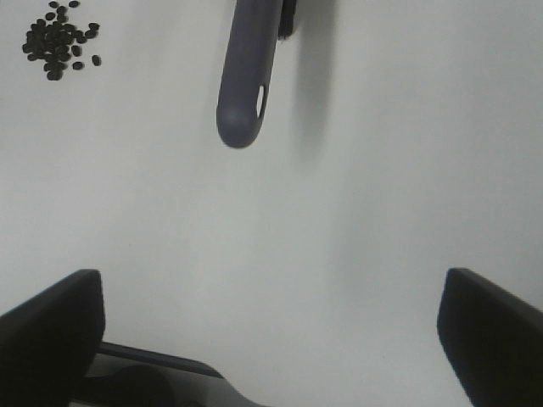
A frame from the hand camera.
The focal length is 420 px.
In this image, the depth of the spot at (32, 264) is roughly 39.8 cm.
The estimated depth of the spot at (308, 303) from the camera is 36.7 cm.
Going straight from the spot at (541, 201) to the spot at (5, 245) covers 47.7 cm.
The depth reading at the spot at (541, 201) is 35.4 cm.
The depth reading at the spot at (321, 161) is 37.7 cm.
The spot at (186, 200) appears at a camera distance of 38.7 cm.
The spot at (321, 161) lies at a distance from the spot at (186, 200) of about 12.7 cm.
